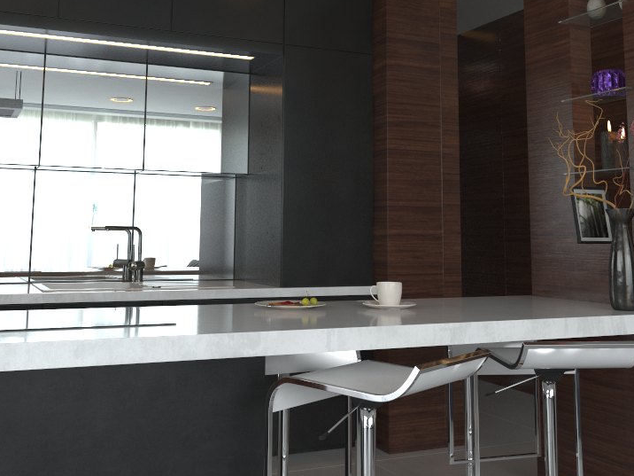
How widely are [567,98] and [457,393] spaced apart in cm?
159

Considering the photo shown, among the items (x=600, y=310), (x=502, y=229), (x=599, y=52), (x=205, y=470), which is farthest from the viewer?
(x=502, y=229)

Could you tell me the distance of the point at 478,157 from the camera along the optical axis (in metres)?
5.70

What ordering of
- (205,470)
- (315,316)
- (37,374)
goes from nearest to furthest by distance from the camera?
(37,374) < (205,470) < (315,316)

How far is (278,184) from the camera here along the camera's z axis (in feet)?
12.3

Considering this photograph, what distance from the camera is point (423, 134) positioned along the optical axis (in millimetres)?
3881

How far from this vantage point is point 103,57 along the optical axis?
378cm

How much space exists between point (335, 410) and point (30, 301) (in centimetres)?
149

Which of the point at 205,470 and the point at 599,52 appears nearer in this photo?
the point at 205,470

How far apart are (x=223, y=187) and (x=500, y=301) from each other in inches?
72.2

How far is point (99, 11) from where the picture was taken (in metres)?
3.34

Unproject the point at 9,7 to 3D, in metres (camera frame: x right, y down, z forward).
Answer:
(-1.30, -0.96, 3.19)

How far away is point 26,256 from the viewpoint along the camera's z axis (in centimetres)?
388

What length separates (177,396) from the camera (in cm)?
214

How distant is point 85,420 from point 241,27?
7.06 ft

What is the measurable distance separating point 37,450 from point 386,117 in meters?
2.35

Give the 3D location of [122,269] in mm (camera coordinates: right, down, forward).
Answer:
(-1000, 160, 4075)

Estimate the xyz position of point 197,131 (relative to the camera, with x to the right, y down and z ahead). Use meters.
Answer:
(-0.62, -0.55, 4.03)

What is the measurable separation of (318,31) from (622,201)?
6.68 ft

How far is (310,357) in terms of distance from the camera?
101 inches

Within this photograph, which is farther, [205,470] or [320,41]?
[320,41]

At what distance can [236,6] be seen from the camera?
3610 millimetres
